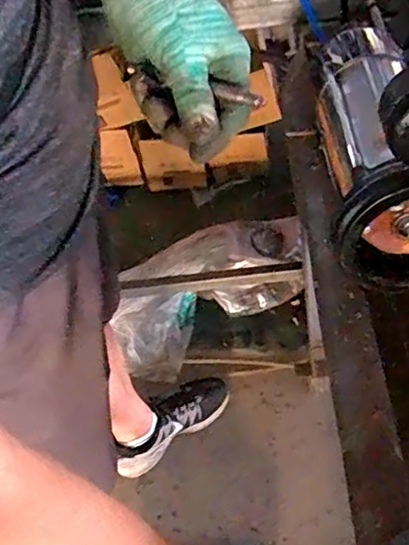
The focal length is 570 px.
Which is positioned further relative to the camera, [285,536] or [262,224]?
[262,224]

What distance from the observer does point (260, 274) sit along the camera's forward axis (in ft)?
4.295

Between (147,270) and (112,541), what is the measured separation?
3.502 feet

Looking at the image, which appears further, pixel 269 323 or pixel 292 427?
pixel 269 323

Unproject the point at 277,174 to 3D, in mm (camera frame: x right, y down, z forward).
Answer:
(211, -277, 1632)

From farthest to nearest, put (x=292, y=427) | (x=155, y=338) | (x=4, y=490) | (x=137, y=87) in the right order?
(x=155, y=338)
(x=292, y=427)
(x=137, y=87)
(x=4, y=490)

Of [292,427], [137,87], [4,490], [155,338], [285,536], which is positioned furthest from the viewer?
[155,338]

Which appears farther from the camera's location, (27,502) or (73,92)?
(73,92)

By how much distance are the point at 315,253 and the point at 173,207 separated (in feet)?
4.076

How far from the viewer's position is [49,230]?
19.21 inches

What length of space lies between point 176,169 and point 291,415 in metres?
0.778

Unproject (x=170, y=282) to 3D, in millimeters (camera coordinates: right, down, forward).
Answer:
(-77, 25, 1343)

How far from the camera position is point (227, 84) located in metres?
0.410

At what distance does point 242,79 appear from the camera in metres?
0.416

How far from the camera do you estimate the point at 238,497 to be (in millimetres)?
1073

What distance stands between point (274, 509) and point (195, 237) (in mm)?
652

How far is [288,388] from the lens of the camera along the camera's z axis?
1.259m

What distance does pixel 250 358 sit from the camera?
133.6 cm

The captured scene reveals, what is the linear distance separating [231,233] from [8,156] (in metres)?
1.011

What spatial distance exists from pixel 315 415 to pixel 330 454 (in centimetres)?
9.1

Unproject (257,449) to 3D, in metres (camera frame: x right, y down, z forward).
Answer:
(0.113, 0.376, 1.170)

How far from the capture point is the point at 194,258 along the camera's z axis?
1371mm

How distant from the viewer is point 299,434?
1.185 metres
